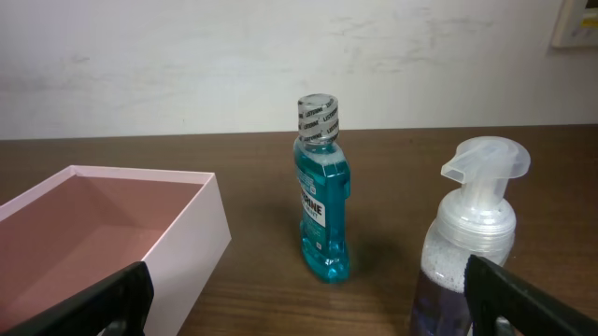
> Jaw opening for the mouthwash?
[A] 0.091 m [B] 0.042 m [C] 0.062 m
[B] 0.042 m
